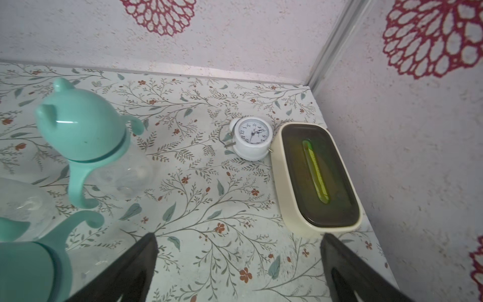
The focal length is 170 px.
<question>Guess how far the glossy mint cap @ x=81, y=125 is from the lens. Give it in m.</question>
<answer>It's 0.160 metres away.</answer>
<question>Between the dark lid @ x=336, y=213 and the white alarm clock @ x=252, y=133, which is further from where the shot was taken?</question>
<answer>The white alarm clock sits farther back.</answer>
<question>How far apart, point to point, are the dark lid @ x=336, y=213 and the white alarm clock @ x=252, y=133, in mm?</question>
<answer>It comes to 202 millimetres.</answer>
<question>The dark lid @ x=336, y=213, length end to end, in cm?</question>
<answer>Somewhere around 18.4 centimetres.</answer>
